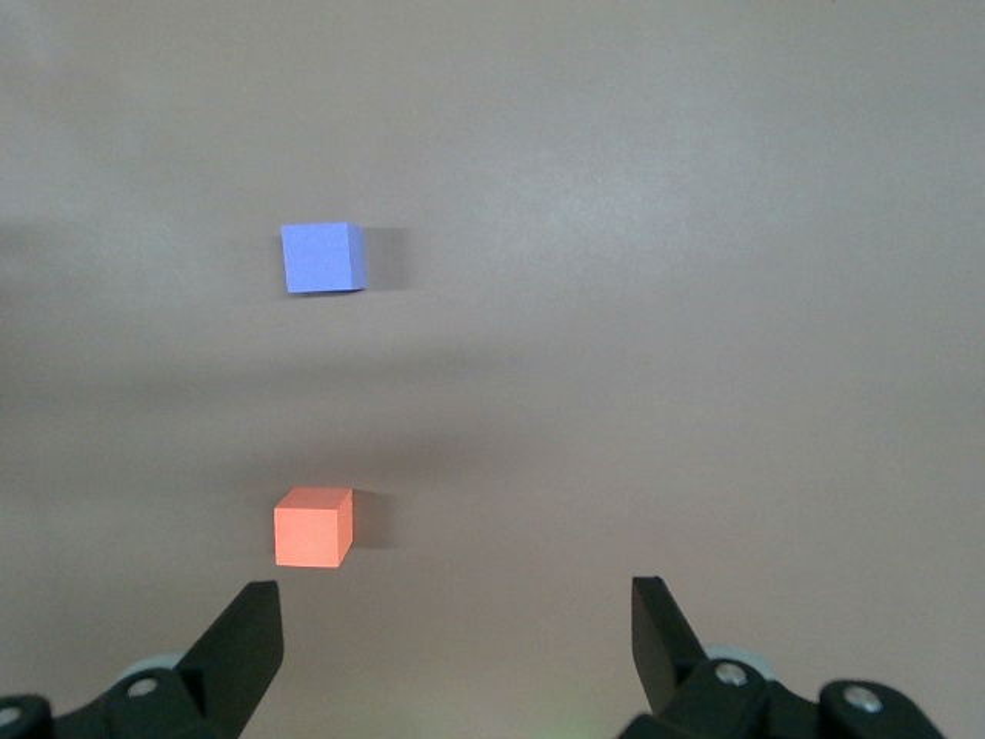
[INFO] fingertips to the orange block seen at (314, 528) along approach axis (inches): 16
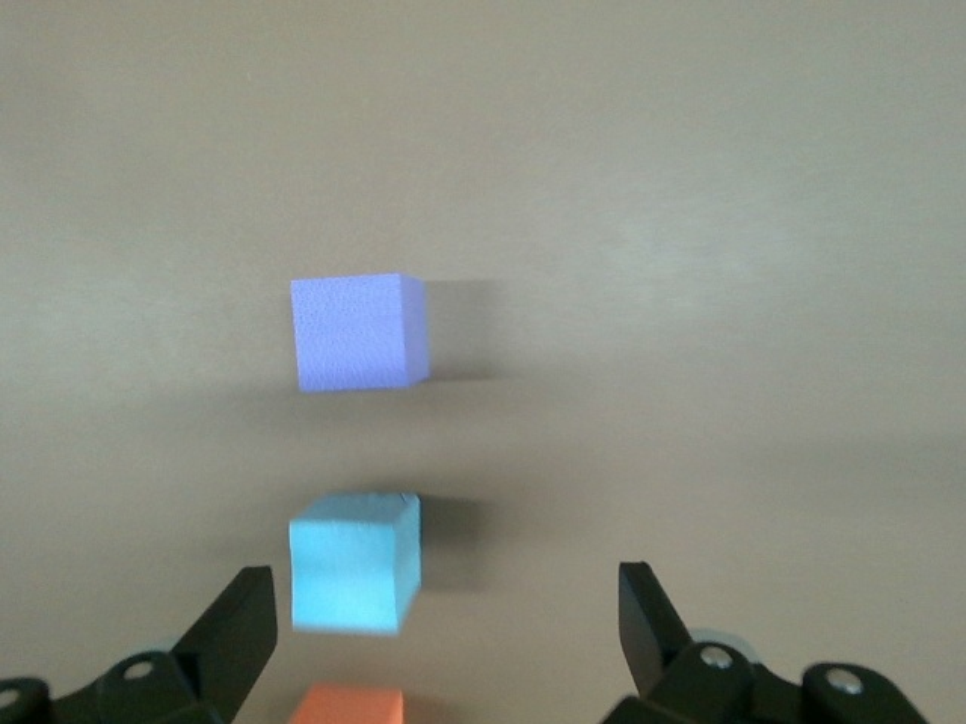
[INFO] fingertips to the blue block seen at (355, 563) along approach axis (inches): 5
